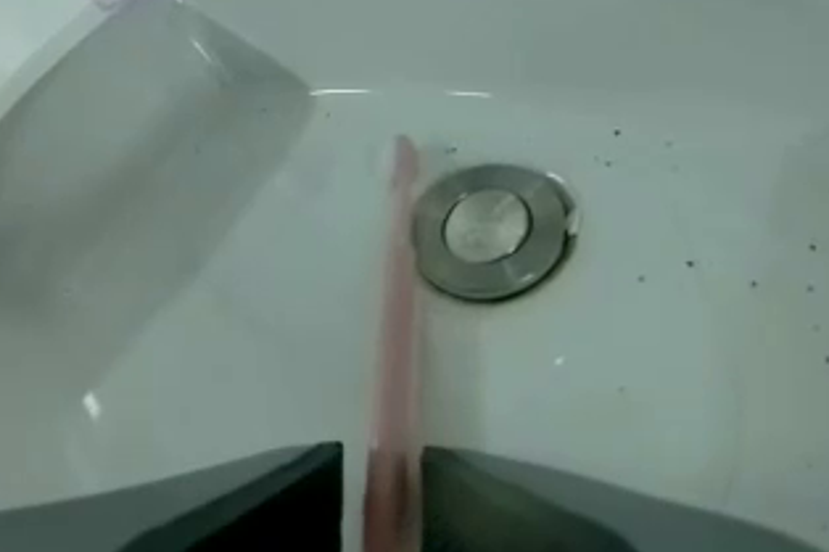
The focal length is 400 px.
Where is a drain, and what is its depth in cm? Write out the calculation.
Location: (487, 233)
Endpoints: (415, 232), (571, 232)
Span in the image = 571 - 415 = 156 px
True span ≈ 6.0 cm
Depth = focal length * true span / span in the image = 400 * 6.0 / 156 = 15.4 cm
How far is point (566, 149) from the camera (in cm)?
15.0
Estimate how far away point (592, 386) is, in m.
0.107
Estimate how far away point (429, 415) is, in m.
0.125
